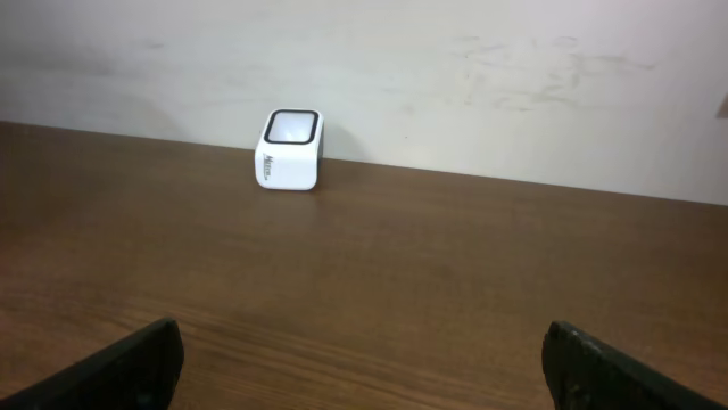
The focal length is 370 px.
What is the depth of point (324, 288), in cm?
36.6
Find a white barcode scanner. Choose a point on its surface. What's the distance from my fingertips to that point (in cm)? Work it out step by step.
Where the fingertips would meet: pixel (359, 339), depth ≈ 9.5 cm
White barcode scanner: pixel (289, 149), depth ≈ 52.8 cm
Ahead = object depth - fingertip depth = 52.8 - 9.5 = 43.3 cm
Right of the fingertips ≈ -10.2 cm
Down from the fingertips ≈ -11.2 cm
Distance = sqrt(ahead^2 + right^2 + down^2) = sqrt(43.3^2 + (-10.2)^2 + (-11.2)^2) = 45.9 cm
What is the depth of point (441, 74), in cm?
55.6
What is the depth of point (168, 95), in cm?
68.1
